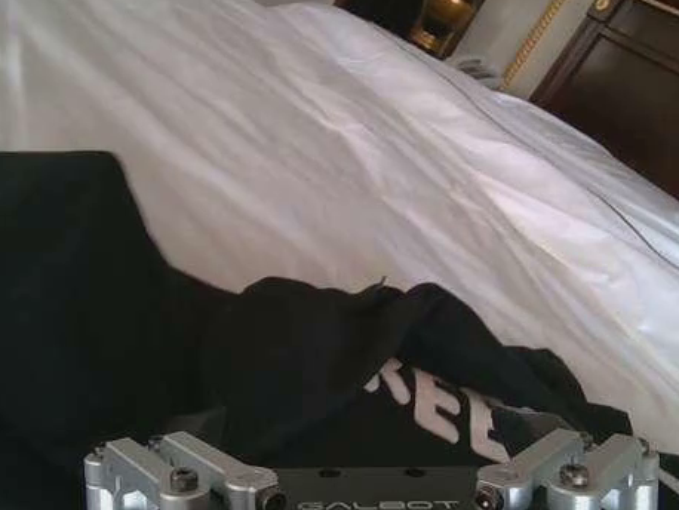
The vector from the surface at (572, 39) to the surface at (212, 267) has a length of 206.4cm.
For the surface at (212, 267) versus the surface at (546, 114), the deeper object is the surface at (546, 114).
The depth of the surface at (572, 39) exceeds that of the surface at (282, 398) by 179.4cm.
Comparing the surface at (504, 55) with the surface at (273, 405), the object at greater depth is the surface at (504, 55).
